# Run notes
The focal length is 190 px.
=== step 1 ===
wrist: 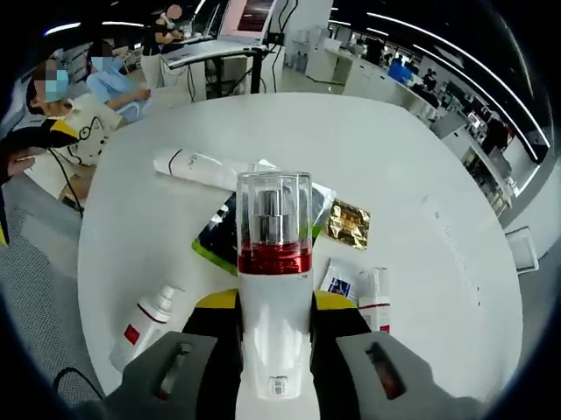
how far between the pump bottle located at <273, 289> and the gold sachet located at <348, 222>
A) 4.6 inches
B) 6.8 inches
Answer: B)
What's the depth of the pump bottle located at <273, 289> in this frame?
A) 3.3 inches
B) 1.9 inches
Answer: A)
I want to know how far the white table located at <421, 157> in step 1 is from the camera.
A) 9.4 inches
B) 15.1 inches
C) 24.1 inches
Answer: B)
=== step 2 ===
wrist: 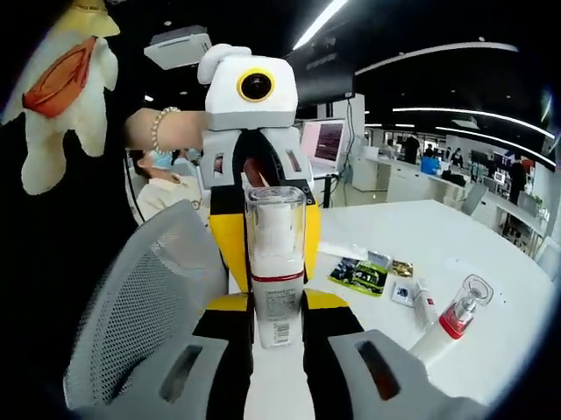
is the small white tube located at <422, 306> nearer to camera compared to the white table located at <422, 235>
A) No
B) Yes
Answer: B)
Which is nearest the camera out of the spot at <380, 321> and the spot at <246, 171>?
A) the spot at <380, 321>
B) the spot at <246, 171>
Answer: B)
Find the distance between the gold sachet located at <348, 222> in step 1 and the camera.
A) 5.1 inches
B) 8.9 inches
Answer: B)
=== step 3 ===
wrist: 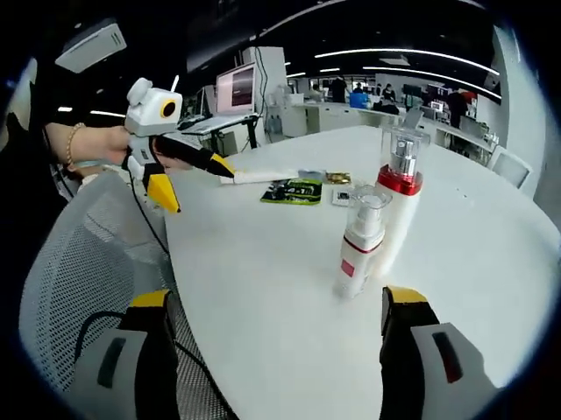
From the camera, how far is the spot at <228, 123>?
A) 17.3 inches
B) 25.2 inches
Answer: B)
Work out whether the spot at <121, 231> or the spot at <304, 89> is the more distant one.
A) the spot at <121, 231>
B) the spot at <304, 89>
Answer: B)
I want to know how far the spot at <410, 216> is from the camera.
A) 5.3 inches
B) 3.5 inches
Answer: A)
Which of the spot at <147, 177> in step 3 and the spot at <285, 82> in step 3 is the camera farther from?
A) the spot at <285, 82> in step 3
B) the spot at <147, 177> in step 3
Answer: A)
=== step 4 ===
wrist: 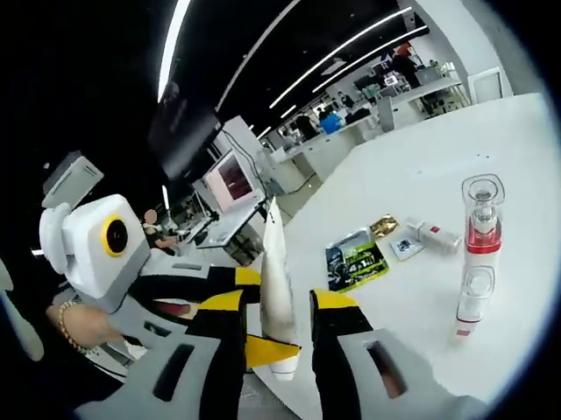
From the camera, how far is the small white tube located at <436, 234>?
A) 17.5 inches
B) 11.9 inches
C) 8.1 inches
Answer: C)
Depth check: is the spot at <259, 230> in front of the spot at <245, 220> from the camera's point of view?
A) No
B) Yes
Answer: A)
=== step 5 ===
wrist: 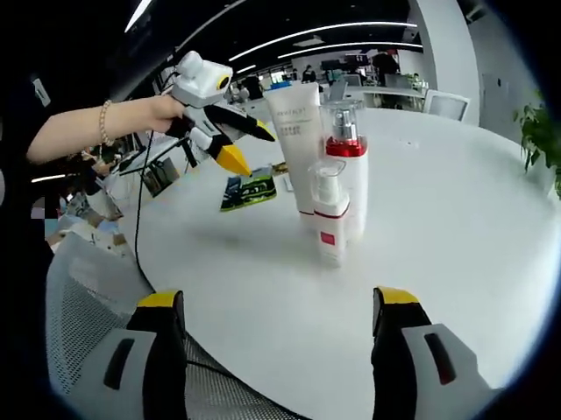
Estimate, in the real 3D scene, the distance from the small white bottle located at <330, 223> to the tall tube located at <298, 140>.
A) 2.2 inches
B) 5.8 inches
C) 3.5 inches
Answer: C)
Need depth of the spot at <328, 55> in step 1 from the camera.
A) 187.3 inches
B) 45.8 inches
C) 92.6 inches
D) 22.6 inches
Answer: C)
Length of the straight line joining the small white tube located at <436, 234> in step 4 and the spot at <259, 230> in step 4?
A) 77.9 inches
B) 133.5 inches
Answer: A)
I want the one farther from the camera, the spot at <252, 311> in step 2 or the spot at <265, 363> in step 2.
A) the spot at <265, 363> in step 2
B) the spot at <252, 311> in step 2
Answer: A)
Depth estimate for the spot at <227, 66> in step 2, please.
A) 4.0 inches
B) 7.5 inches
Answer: A)
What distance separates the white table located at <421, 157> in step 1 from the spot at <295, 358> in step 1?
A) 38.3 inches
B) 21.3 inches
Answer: B)
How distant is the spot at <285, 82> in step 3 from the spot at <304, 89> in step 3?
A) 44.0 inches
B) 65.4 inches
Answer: A)
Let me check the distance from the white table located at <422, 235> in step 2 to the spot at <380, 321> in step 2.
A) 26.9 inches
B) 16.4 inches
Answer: B)
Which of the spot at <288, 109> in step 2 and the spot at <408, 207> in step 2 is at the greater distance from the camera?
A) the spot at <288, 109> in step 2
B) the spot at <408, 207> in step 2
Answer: B)
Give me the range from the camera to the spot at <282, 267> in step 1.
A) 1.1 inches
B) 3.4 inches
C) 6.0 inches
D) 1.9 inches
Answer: B)
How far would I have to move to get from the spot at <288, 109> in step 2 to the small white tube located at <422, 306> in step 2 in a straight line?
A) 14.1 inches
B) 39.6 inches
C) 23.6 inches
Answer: A)
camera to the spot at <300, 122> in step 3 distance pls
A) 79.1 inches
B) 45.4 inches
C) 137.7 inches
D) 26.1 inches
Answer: C)
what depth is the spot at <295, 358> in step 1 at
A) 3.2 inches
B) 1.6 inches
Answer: A)
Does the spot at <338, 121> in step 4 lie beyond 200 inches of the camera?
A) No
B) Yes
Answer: A)
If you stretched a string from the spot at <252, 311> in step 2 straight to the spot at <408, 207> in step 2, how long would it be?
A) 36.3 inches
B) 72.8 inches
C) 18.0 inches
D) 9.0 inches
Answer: A)
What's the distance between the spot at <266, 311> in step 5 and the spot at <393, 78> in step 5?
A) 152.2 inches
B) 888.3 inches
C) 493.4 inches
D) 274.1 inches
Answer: A)
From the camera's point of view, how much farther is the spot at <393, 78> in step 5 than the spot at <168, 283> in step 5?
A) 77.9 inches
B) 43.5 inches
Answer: A)
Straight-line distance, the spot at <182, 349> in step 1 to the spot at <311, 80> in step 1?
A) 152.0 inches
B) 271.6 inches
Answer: A)
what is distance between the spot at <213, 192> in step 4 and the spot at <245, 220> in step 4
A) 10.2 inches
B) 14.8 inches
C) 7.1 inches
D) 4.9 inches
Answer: B)
